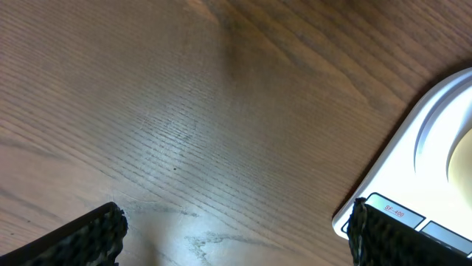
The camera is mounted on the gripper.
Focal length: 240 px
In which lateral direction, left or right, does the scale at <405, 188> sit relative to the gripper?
Right

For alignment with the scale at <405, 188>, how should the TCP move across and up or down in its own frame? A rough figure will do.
Right 0.16 m; down 0.08 m

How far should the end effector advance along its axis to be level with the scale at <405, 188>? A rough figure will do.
About 0.11 m

